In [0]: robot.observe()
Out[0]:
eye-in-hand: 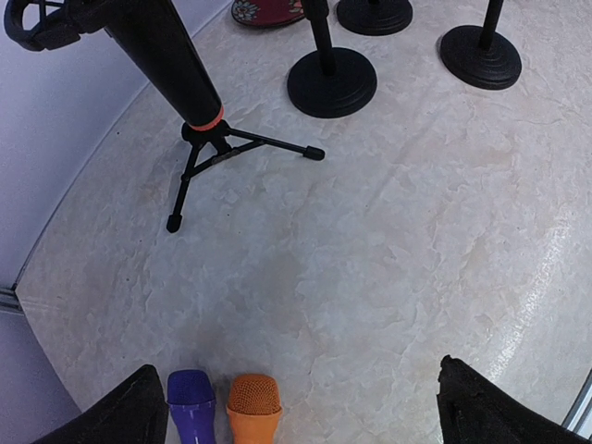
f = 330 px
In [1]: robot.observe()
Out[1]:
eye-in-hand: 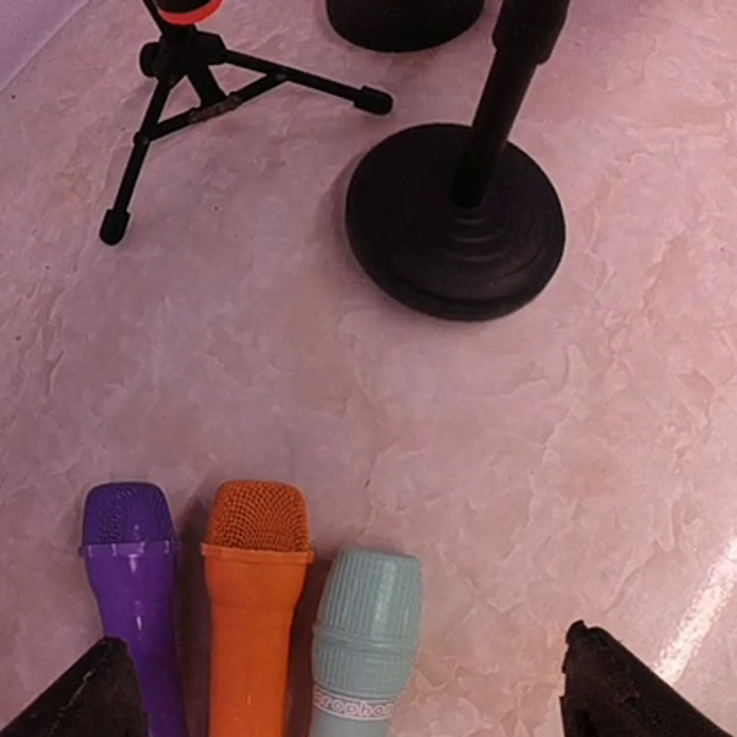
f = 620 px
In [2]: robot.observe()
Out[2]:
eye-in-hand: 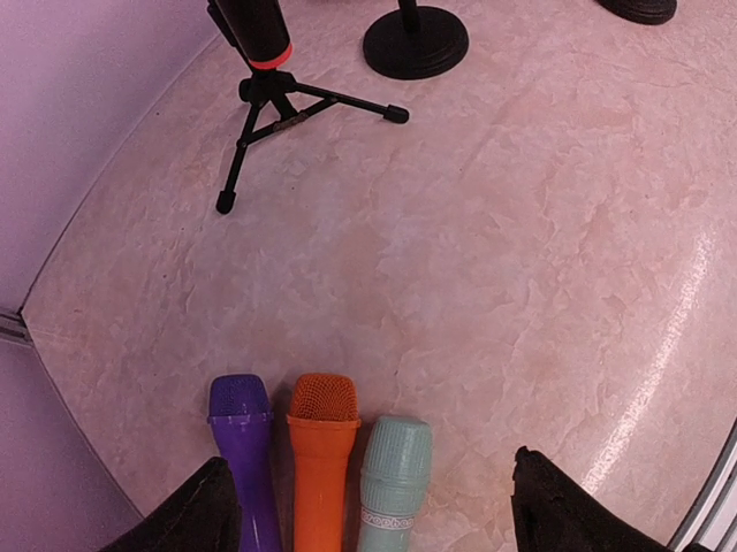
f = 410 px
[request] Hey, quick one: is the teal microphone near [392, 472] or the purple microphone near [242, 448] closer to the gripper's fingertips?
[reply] teal microphone
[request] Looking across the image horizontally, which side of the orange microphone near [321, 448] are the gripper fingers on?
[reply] right
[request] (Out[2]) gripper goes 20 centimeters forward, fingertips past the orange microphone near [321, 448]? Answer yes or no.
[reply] yes
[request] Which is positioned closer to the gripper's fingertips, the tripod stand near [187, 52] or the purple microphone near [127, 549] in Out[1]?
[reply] purple microphone
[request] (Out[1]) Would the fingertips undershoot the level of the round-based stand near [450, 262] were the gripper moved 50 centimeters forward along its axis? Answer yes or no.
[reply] no
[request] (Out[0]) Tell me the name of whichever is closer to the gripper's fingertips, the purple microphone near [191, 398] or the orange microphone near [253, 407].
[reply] orange microphone
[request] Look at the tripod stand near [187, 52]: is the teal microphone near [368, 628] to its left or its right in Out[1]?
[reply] right
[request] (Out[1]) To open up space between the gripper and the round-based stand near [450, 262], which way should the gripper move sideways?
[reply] left
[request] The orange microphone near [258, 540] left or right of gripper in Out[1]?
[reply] left
